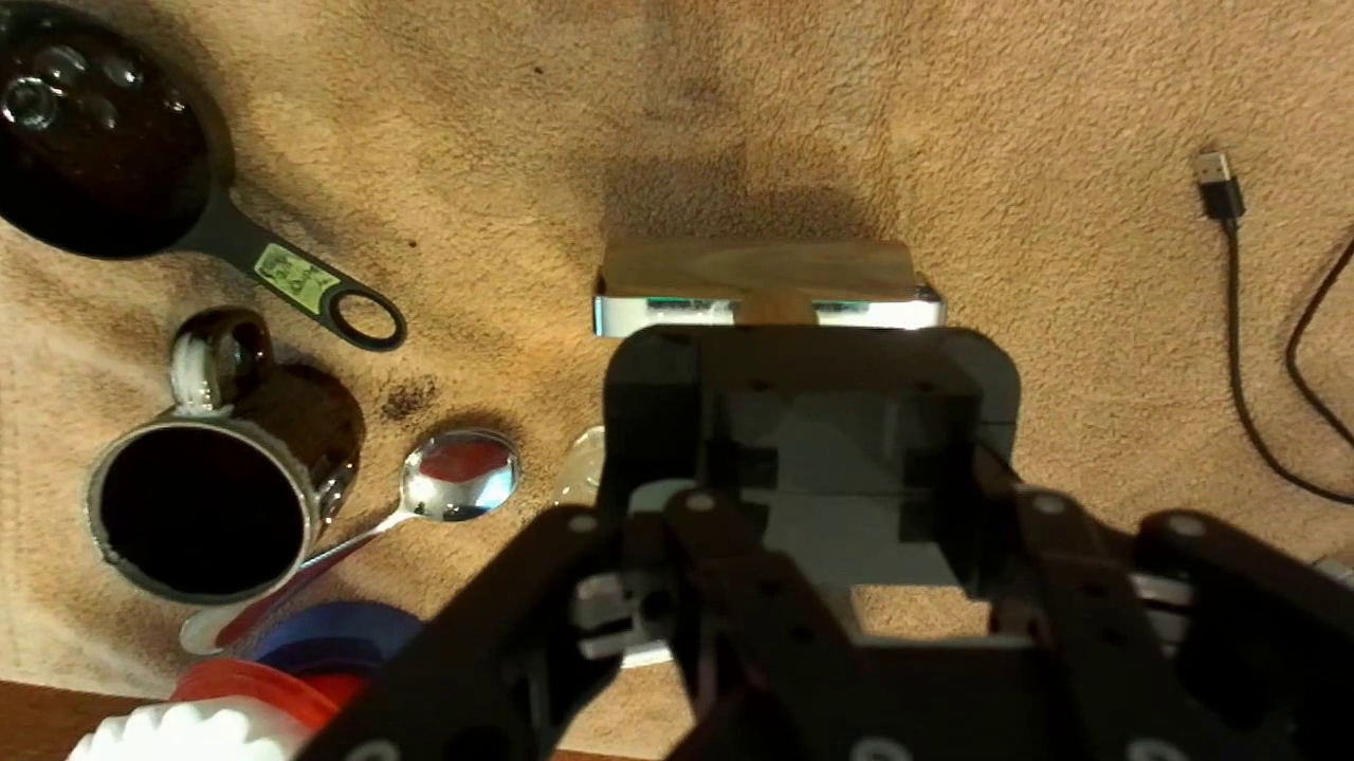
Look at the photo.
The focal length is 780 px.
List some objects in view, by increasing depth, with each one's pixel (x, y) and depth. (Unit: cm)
1. clear glass object: [60, 66]; 28.4 cm
2. clear glass object: [29, 103]; 28.4 cm
3. clear glass object: [124, 73]; 28.9 cm
4. clear glass object: [99, 109]; 29.1 cm
5. black frying pan: [107, 151]; 29.6 cm
6. red plastic cup: [313, 708]; 29.8 cm
7. dark ceramic mug: [221, 497]; 30.5 cm
8. silver metal spoon: [461, 475]; 33.4 cm
9. black USB cable: [1220, 190]; 33.9 cm
10. clear glass object: [578, 480]; 36.3 cm

